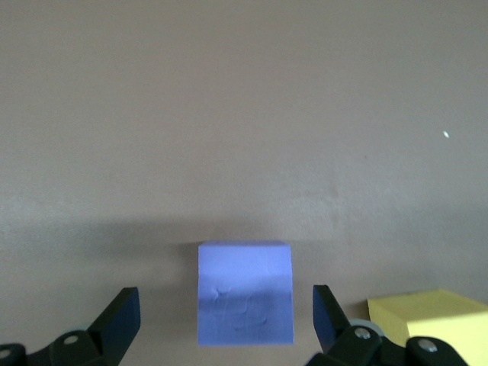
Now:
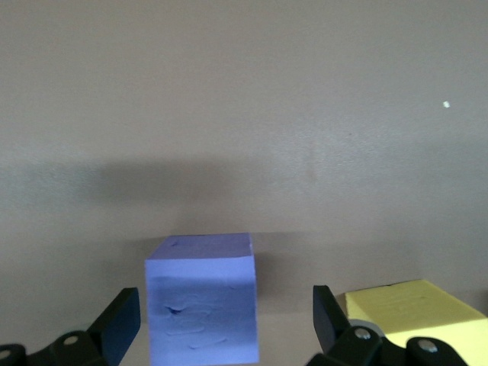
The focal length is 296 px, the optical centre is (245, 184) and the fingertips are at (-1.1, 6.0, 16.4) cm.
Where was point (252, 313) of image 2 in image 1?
[288, 298]
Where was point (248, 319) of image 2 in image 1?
[285, 302]
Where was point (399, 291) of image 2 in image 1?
[418, 296]
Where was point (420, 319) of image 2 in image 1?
[438, 315]
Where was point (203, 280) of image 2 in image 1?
[247, 266]
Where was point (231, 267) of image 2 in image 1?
[271, 254]
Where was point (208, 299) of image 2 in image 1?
[250, 283]
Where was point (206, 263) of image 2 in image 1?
[250, 251]
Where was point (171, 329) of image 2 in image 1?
[218, 310]
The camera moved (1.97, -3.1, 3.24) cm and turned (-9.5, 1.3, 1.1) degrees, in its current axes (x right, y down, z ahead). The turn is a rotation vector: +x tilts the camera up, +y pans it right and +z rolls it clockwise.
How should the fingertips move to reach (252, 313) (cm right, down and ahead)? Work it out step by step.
In image 1: (288, 298)
Lens distortion: small
Corrected for the turn = (288, 298) rotated by (9.5, -1.3, -1.1) degrees = (281, 244)
Shift in y = 244 - 313 = -69 px
Pixels from centre = 244 - 184 = 60 px
Depth = (focal length · move down - pixels from centre · move ahead) / shift = (296 · (-3.1) - 60 · 3.24) / (-69) = (-917.6 - 194.4) / (-69) = -1112 / (-69) = 16.1 cm
Right of the camera = (x - centre x) · depth / focal length = (252 - 245) · 16.1 / 296 = 0.4 cm
Down from the camera = (y - centre y) · depth / focal length = (313 - 184) · 16.1 / 296 = 7.0 cm
From the fingertips = (right, down, depth) - fingertips = (0.4, 7.0, 16.1) - (-1.1, 6.0, 16.4) = (1.5, 1.0, -0.3) cm
Between the fingers? maybe
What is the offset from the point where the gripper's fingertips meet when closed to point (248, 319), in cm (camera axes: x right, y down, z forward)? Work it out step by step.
In image 1: (285, 302)
Lens distortion: small
Corrected for the turn = (285, 302) rotated by (9.5, -1.3, -1.1) degrees = (278, 247)
Shift in y = 247 - 319 = -72 px
Pixels from centre = 247 - 184 = 63 px
Depth = (focal length · move down - pixels from centre · move ahead) / shift = (296 · (-3.1) - 63 · 3.24) / (-72) = (-917.6 - 204.12) / (-72) = -1121.72 / (-72) = 15.6 cm
Right of the camera = (x - centre x) · depth / focal length = (248 - 245) · 15.6 / 296 = 0.2 cm
Down from the camera = (y - centre y) · depth / focal length = (319 - 184) · 15.6 / 296 = 7.1 cm
From the fingertips = (right, down, depth) - fingertips = (0.2, 7.1, 15.6) - (-1.1, 6.0, 16.4) = (1.3, 1.1, -0.8) cm
Between the fingers? maybe
